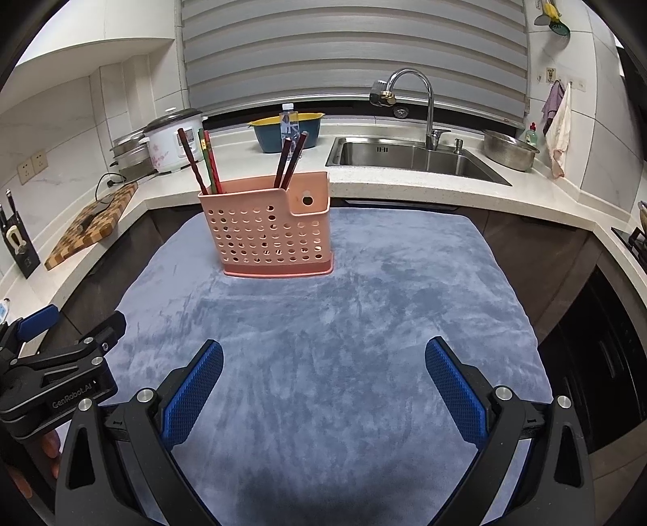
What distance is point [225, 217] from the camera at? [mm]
I'd estimate 330 millimeters.
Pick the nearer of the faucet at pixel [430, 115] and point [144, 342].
I'd say point [144, 342].
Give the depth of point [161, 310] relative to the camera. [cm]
It's 34.1 centimeters away.
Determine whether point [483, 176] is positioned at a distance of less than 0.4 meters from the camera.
No.
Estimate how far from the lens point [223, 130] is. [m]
That's 1.039 meters.
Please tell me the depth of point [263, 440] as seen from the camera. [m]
Approximately 0.204 meters.
